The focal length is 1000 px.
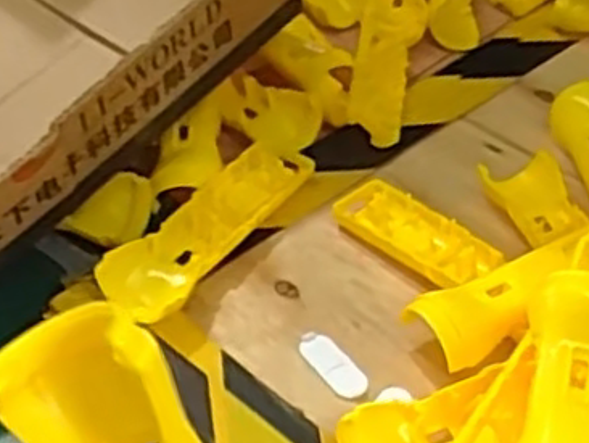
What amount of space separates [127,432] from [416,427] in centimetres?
23.2

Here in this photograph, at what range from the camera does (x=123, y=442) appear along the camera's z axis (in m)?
0.293

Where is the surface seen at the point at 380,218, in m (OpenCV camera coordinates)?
(0.053, -0.002, 0.618)

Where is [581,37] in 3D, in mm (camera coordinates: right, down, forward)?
(227, -144, 793)

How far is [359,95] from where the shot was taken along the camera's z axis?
0.702m

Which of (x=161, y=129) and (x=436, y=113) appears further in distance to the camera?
(x=436, y=113)

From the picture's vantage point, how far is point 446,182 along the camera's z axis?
670 mm

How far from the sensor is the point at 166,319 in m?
0.557

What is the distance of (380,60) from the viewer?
2.377 feet

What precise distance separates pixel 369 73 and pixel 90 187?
0.729 feet

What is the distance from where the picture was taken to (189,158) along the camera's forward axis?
0.651 meters

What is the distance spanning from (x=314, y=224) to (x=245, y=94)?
136 mm

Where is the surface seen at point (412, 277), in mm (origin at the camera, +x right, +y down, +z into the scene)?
(71, 34, 599)

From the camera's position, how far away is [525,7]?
83.7cm

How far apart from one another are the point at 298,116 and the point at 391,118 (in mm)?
64

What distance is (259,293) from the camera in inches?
23.11

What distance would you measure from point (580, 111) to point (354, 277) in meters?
0.201

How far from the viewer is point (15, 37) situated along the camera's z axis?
0.691 m

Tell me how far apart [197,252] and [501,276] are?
0.177 meters
